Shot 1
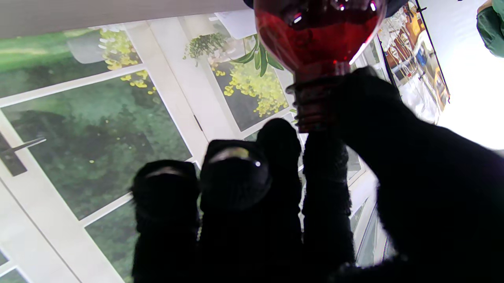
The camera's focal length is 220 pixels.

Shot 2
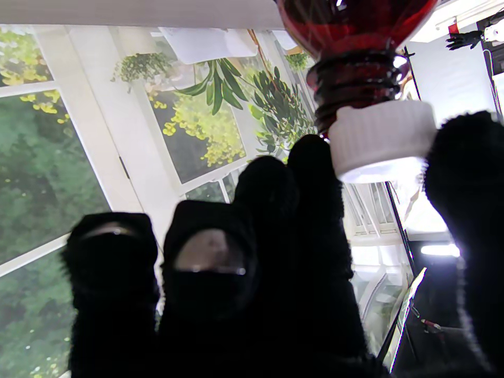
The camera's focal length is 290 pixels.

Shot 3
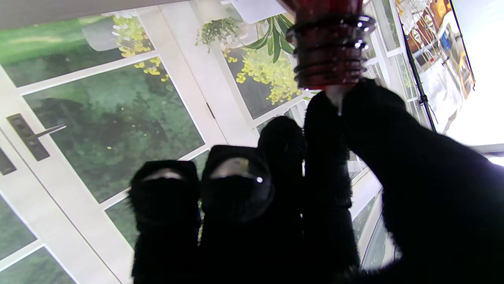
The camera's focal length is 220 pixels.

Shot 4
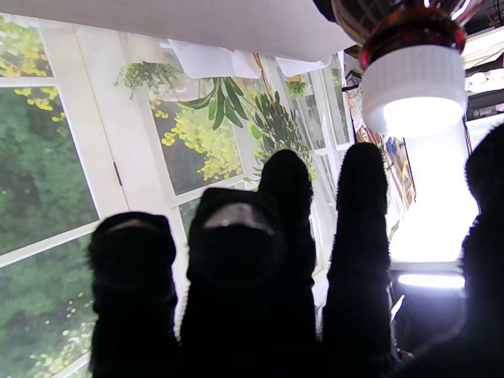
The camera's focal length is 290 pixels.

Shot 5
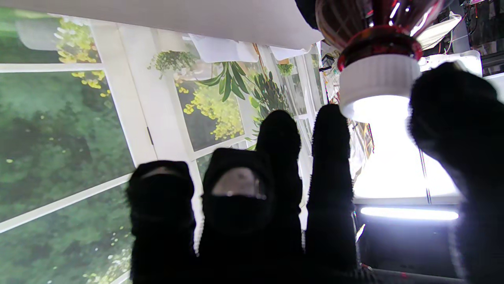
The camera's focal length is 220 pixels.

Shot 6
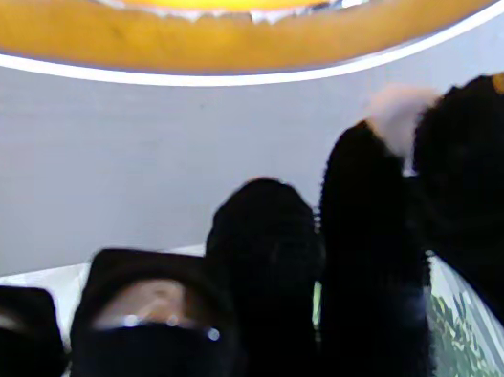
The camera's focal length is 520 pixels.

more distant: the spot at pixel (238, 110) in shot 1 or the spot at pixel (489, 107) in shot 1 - the spot at pixel (489, 107) in shot 1
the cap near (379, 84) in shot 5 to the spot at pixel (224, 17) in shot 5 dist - 51.9 cm
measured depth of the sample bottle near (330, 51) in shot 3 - 9.1 cm
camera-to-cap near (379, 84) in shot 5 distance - 8.4 cm
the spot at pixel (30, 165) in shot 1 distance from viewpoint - 31.2 cm
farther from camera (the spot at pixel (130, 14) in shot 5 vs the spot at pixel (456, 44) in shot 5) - the spot at pixel (456, 44) in shot 5
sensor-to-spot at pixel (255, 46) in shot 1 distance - 59.4 cm
